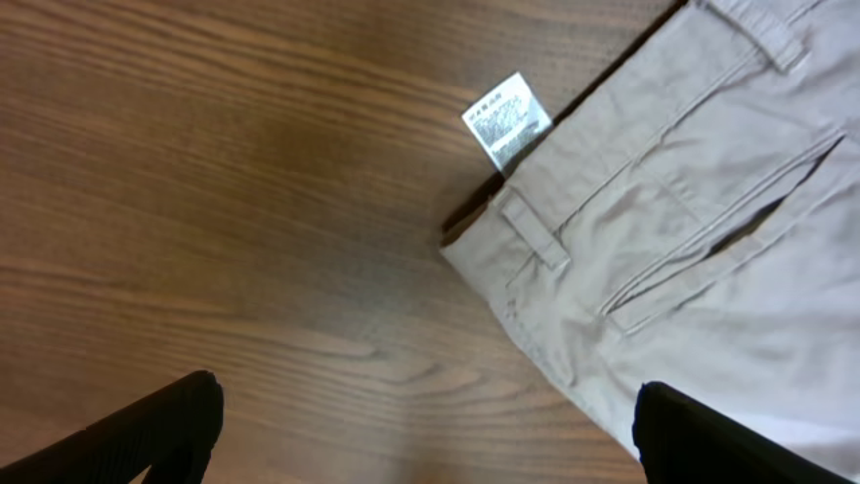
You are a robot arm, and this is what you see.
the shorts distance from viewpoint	24.7 centimetres
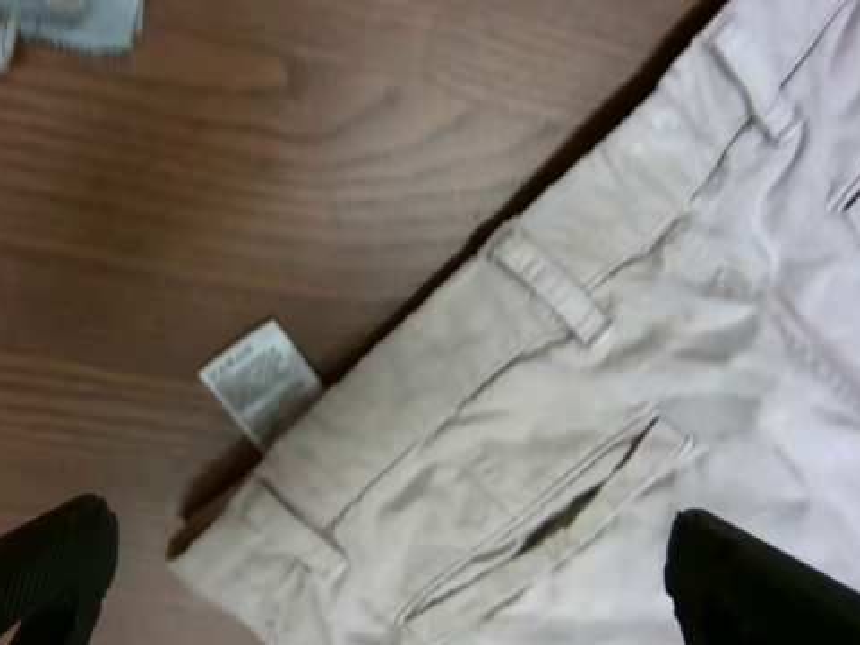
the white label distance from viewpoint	22.8 centimetres
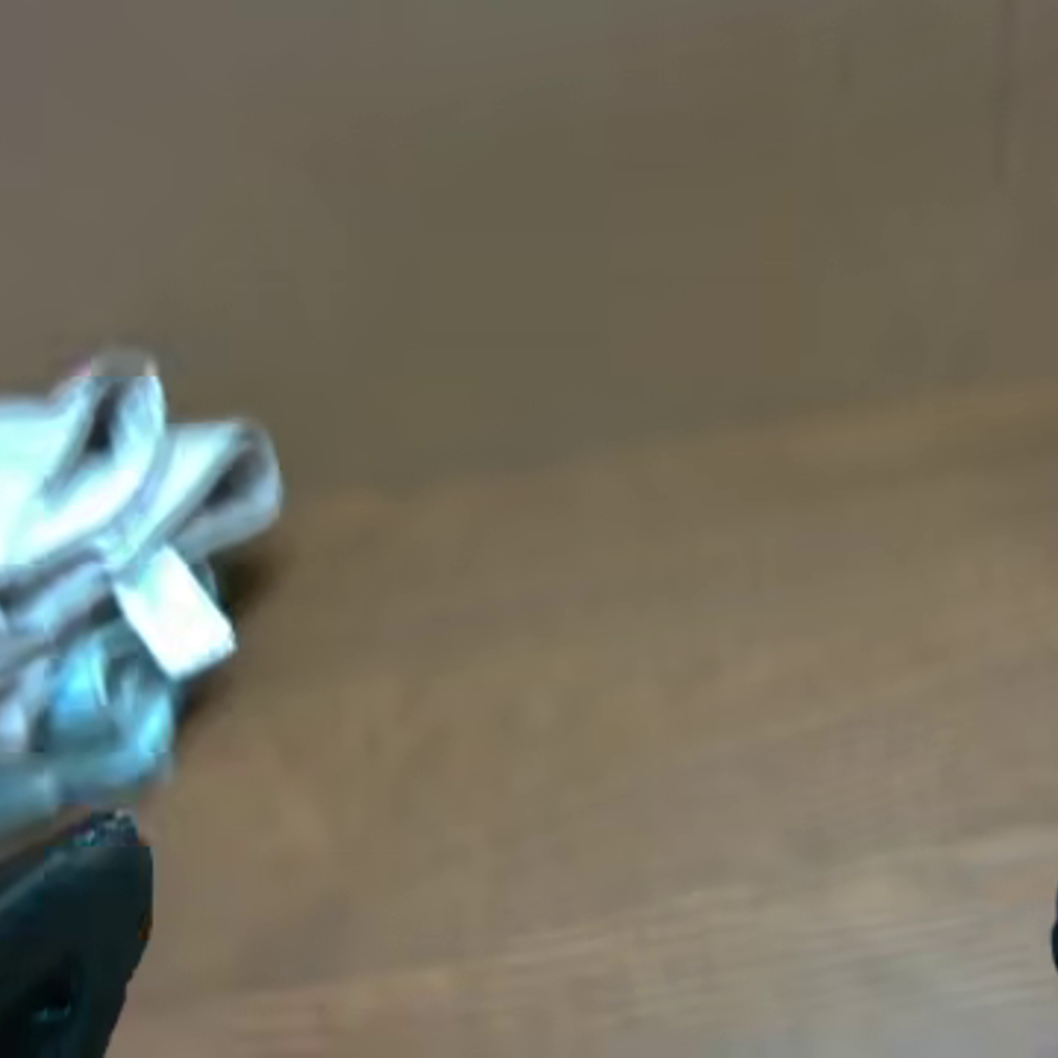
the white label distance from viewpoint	41.1 centimetres
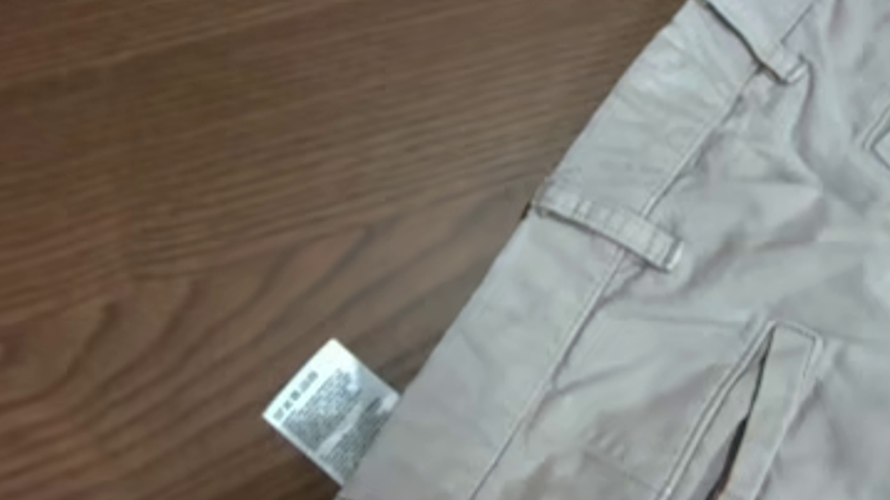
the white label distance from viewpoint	28.4 centimetres
